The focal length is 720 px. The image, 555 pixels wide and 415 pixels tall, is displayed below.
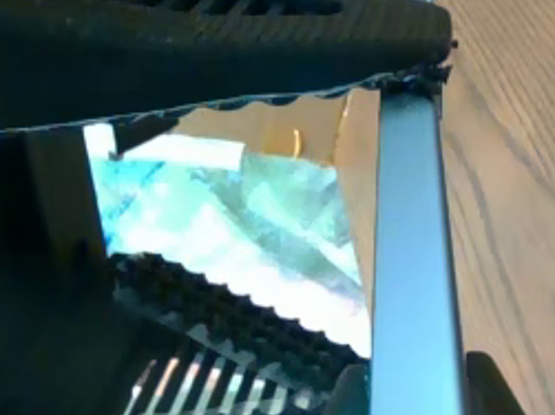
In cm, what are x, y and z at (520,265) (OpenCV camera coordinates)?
(12.9, 3.1, 36.8)

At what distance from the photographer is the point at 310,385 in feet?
0.477

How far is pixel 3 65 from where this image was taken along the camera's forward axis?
0.257 ft

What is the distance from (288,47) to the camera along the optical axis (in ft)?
0.282

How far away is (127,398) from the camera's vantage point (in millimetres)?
153

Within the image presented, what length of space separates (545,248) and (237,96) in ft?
0.964

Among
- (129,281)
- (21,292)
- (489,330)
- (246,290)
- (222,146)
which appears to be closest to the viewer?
(21,292)

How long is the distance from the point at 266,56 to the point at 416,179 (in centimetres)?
2.4

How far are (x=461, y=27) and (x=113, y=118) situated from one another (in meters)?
0.432

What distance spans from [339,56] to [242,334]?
0.081 metres

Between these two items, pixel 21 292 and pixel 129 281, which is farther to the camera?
pixel 129 281

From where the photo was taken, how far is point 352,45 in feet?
0.297

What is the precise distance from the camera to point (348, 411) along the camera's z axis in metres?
0.080

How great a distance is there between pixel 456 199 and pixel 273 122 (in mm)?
379

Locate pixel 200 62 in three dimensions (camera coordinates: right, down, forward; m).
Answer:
(-0.008, -0.016, 0.082)

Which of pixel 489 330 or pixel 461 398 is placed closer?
pixel 461 398

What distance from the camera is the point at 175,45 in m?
0.081

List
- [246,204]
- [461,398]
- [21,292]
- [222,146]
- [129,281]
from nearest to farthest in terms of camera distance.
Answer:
[461,398]
[21,292]
[129,281]
[222,146]
[246,204]

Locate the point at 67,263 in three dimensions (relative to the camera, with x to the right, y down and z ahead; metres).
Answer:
(-0.043, 0.011, 0.160)

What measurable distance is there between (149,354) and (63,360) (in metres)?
0.017

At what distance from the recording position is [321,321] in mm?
1011

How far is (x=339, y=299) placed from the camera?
0.988m
